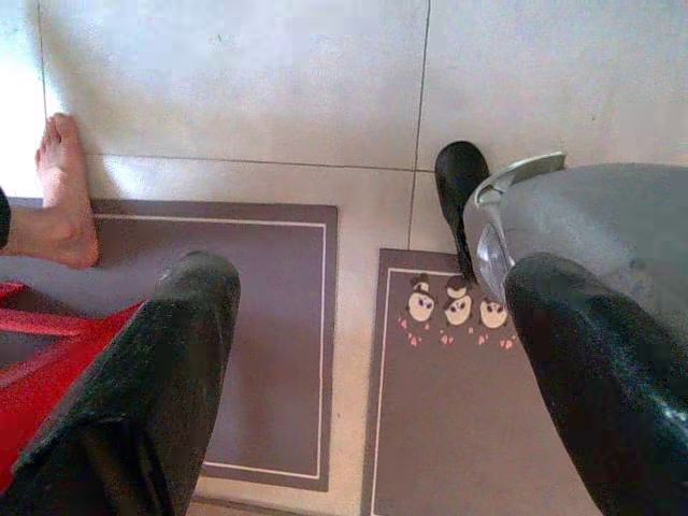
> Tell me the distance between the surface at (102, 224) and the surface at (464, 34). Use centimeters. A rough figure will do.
The surface at (102, 224) and the surface at (464, 34) sit about 59 cm from each other.
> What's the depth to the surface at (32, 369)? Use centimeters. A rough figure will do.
The surface at (32, 369) has a depth from the camera of 50 cm.
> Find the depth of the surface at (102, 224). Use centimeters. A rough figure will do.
Looking through the camera, the surface at (102, 224) is about 67 cm away.
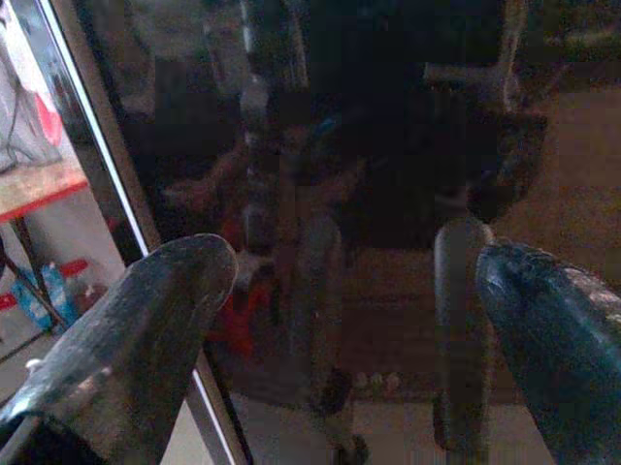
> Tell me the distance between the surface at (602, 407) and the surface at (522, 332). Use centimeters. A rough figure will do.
The surface at (602, 407) and the surface at (522, 332) sit about 2 cm from each other.
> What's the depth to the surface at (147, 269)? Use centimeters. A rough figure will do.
The surface at (147, 269) has a depth from the camera of 7 cm.
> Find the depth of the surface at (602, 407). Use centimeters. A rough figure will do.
Looking through the camera, the surface at (602, 407) is about 6 cm away.
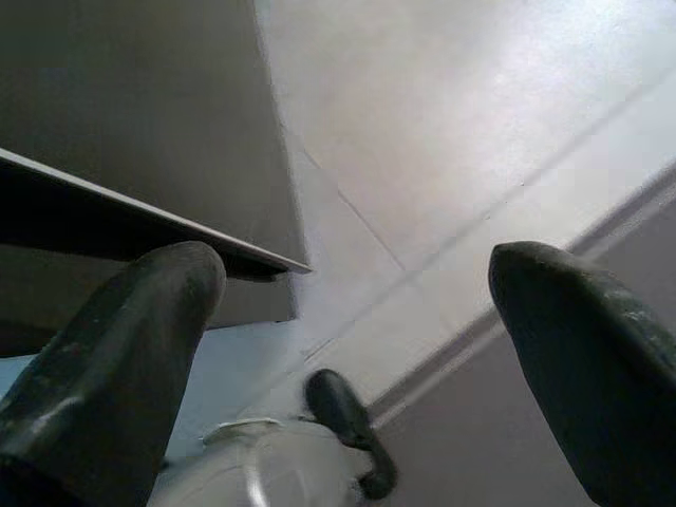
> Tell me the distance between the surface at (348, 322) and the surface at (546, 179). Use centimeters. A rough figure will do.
The surface at (348, 322) and the surface at (546, 179) sit about 36 cm from each other.
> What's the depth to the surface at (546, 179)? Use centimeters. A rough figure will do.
The surface at (546, 179) has a depth from the camera of 63 cm.
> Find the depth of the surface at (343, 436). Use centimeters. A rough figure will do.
Looking through the camera, the surface at (343, 436) is about 57 cm away.
